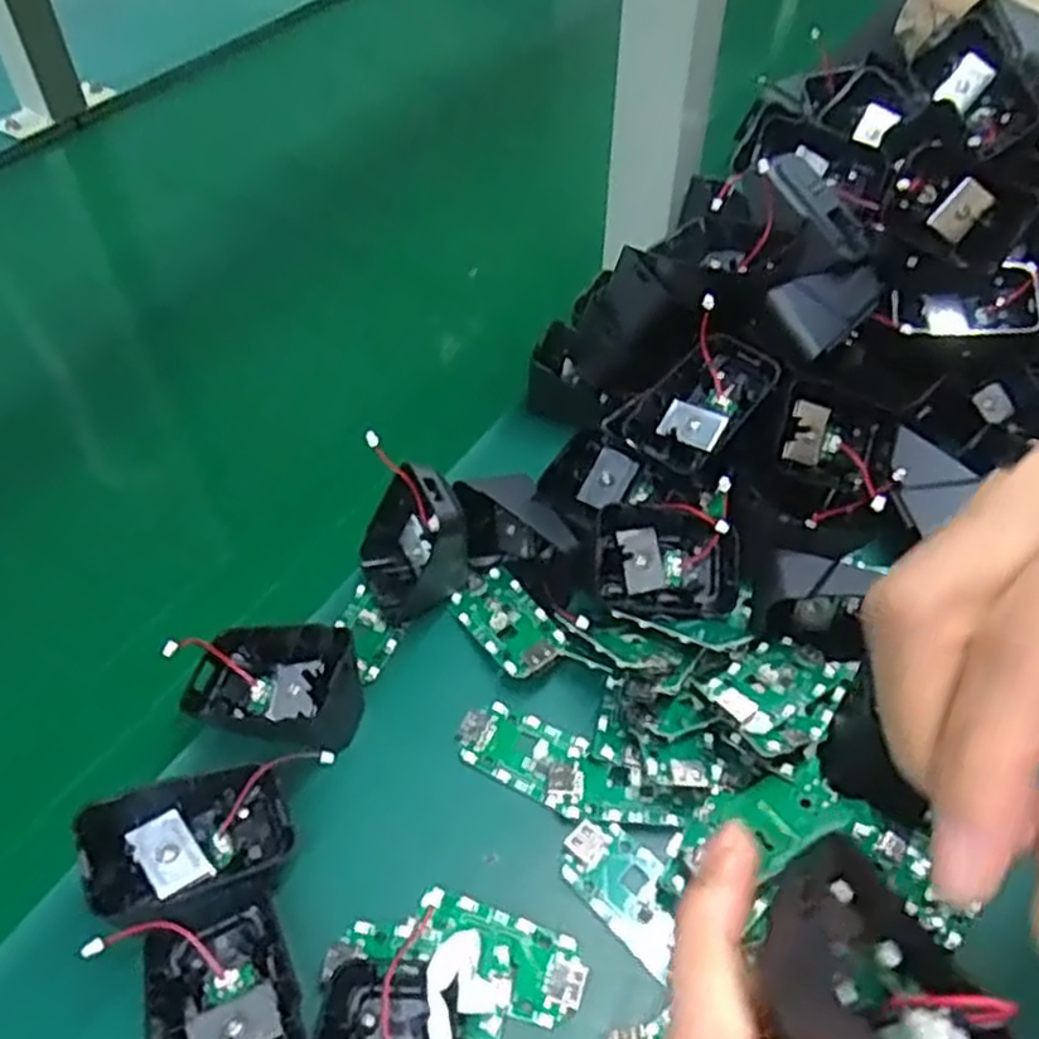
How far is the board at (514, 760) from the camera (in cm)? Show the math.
Edges: (460, 722), (585, 785)
Physical span ≈ 5.6 cm
Span in the image = √((585 − 460)² + (785 − 722)²) = 140 px
Focal length ≈ 880 px
Distance from the camera = focal length × physical span ÷ span in the image = 880 × 5.6 ÷ 140 = 35.2 cm
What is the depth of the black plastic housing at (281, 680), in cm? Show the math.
Edges: (180, 699), (365, 699)
Physical span ≈ 7.6 cm
Span in the image = 365 − 180 = 185 px
Distance from the camera = focal length × physical span ÷ span in the image = 880 × 7.6 ÷ 185 = 36.2 cm
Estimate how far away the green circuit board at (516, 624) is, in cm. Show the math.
Edges: (473, 579), (549, 666)
Physical span ≈ 5.2 cm
Span in the image = √((549 − 473)² + (666 − 579)²) = 116 px
Distance from the camera = focal length × physical span ÷ span in the image = 880 × 5.2 ÷ 116 = 39.4 cm
